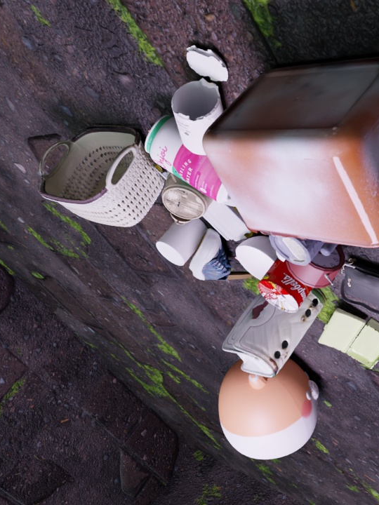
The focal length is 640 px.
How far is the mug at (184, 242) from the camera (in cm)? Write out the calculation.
Edges: (199, 219), (166, 259)
Actual span ≈ 11.2 cm
Apparent span = √((199 - 166)² + (259 - 219)²) = 52 px
Depth = focal length × actual span / apparent span = 640 × 11.2 / 52 = 137.8 cm
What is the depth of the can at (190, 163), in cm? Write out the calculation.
Edges: (157, 120), (233, 206)
Actual span ≈ 19.3 cm
Apparent span = √((233 - 157)² + (206 - 120)²) = 115 px
Depth = focal length × actual span / apparent span = 640 × 19.3 / 115 = 107.4 cm
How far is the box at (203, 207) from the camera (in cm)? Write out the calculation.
Edges: (162, 186), (251, 235)
Actual span ≈ 19.5 cm
Apparent span = √((251 - 162)² + (235 - 186)²) = 102 px
Depth = focal length × actual span / apparent span = 640 × 19.5 / 102 = 122.4 cm
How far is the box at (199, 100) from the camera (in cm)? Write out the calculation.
Edges: (213, 52), (185, 146)
Actual span ≈ 14.9 cm
Apparent span = √((213 - 185)² + (146 - 52)²) = 98 px
Depth = focal length × actual span / apparent span = 640 × 14.9 / 98 = 97.3 cm
